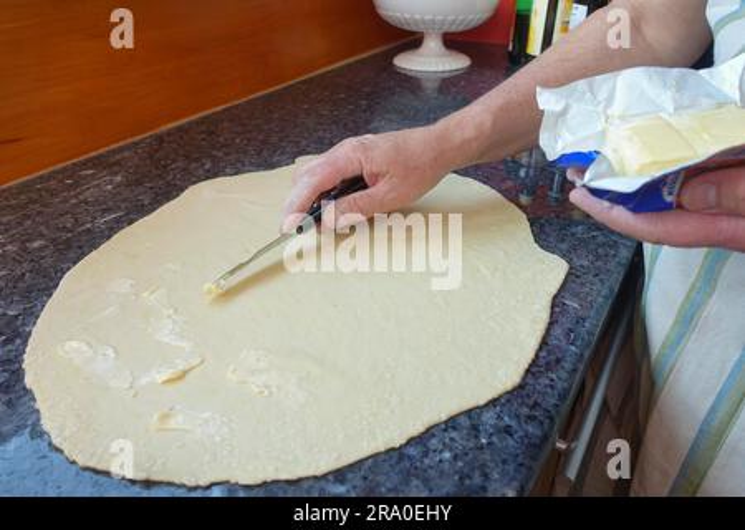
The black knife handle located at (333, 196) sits 29.4 in from the camera.
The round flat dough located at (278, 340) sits 25.0 in from the camera.
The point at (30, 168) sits 33.3 in from the camera.
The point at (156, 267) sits 27.7 in from the camera.
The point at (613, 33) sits 30.7 in from the camera.
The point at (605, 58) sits 30.7 in from the camera.
